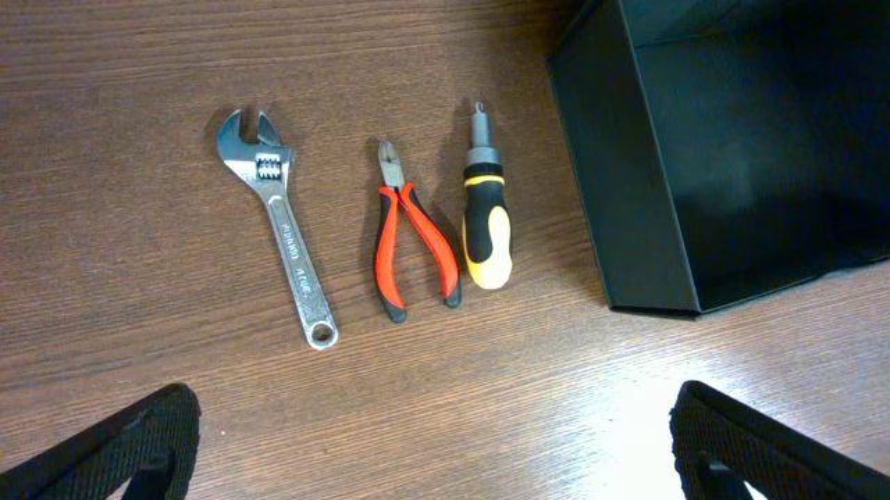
Q1. In the wrist cam, what up/down offset separates the end effector's pointing axis from the silver wrench in millimetres? Use a full sentence.
A1. The up/down move of the end effector in its own frame that lines it up with the silver wrench is 3mm up.

Q2. Report the distance the silver wrench lies ahead of the fingertips along the gripper's heading. Give it in millimetres. Use a full sentence.
A2. For the fingertips to be even with the silver wrench, the arm must advance 188mm.

Q3. Is the yellow-black screwdriver inside 90mm of the manipulator's finger tips? (yes/no)
A3. No.

Q4. Need to know: does aligning with the silver wrench require a leftward move of the jaws? (yes/no)
A4. Yes.

